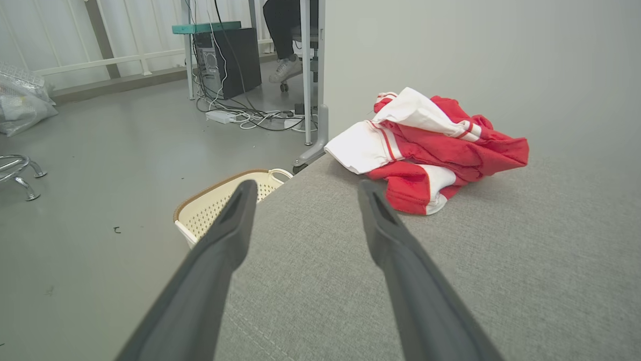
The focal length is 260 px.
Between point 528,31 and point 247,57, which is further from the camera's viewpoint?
point 247,57

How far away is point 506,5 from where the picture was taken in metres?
0.592

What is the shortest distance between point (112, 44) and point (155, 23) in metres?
0.432

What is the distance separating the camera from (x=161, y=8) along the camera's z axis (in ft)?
7.625

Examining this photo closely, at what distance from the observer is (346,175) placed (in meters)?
0.372

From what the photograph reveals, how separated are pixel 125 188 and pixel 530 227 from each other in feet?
4.265

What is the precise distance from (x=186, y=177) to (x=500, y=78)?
115.5 centimetres

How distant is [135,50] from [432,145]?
2.980m

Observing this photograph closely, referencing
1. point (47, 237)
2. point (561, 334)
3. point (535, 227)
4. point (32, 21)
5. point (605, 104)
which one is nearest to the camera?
point (561, 334)

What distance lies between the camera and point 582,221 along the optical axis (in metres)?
0.266

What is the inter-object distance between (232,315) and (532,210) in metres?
0.317

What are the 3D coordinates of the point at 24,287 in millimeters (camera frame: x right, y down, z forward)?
(-838, 306, 689)

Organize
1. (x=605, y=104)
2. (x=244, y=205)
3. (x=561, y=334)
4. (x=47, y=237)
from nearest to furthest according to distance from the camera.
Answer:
1. (x=244, y=205)
2. (x=561, y=334)
3. (x=605, y=104)
4. (x=47, y=237)

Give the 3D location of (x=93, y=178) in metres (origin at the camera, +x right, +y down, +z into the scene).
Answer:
(-1.024, -0.006, 1.136)

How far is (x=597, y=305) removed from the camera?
19.5 cm

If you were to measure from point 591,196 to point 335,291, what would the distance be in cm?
32.2

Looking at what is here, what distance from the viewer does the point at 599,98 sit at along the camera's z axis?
0.567 m

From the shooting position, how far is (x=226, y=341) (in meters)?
0.193

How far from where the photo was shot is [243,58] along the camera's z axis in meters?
1.929

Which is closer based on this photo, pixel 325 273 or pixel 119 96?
pixel 325 273

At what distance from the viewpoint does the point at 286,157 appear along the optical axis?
120.6 centimetres

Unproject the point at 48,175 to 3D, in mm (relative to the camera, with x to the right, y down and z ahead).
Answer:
(-1322, -24, 1193)

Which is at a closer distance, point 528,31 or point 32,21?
point 528,31
